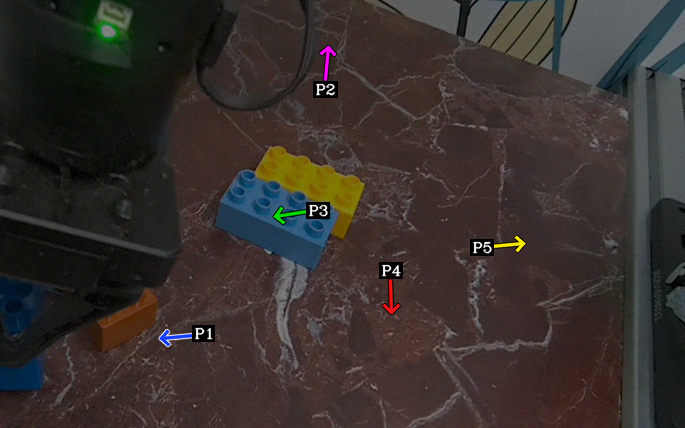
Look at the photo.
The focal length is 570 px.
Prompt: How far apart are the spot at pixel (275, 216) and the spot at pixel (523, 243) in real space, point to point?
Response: roughly 0.171 metres

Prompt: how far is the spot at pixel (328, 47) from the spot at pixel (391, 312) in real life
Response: roughly 0.278 metres

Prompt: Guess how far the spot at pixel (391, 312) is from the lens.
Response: roughly 0.333 metres

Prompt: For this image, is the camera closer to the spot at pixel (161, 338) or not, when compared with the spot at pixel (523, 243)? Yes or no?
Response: yes

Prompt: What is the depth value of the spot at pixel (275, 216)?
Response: roughly 0.331 metres

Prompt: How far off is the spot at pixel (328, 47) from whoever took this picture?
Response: roughly 0.534 metres

